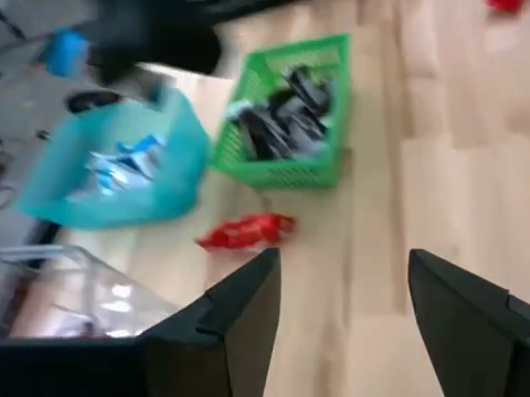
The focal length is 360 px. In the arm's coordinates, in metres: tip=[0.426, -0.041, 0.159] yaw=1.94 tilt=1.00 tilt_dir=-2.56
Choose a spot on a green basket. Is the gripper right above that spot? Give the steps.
Green basket: at (324, 53)
Spot straight below the gripper: (407, 363)
Offset right in the image ≈ -0.033 m
Offset up in the image ≈ 0.279 m
Image right, in the arm's axes = (cos(yaw), sin(yaw)) = (cos(1.94), sin(1.94)) = (-0.361, 0.933)
Image up, in the arm's axes = (-sin(yaw), cos(yaw)) = (-0.933, -0.361)
Move = offset right × image right + offset up × image up = -0.033 × (-0.361, 0.933) + 0.279 × (-0.933, -0.361) = (-0.248, -0.132) m
Target = tip + move = (0.426, -0.041) + (-0.248, -0.132) = (0.178, -0.173) m
Length of the move = √((-0.248)² + (-0.132)²) = 0.281 m
Lined up (within 0.02 m)? 0.281 ≥ 0.02, so no
